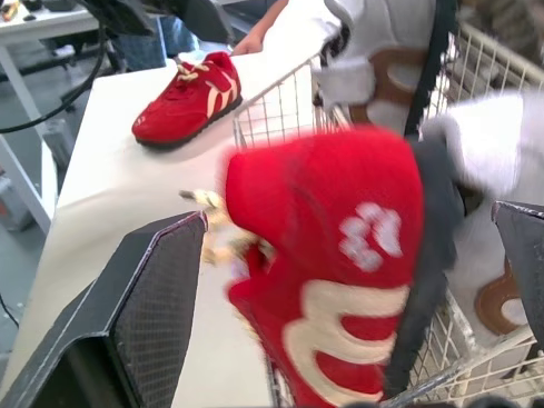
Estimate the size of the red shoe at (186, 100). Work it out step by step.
True size ≈ 15.2 cm
Opposite edges: (136, 137), (234, 67)
Size in the image = √((234 − 136)² + (137 − 67)²) = 120 px
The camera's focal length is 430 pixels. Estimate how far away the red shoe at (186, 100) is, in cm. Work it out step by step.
Distance from the camera = focal length × true size ÷ size in the image = 430 × 15.2 ÷ 120 = 54.5 cm
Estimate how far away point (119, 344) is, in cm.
6.2
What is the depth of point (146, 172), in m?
0.484
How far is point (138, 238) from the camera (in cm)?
7.9
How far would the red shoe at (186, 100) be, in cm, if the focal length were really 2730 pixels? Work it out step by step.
Distance from the camera = focal length × true size ÷ size in the image = 2730 × 15.2 ÷ 120 = 345.8 cm
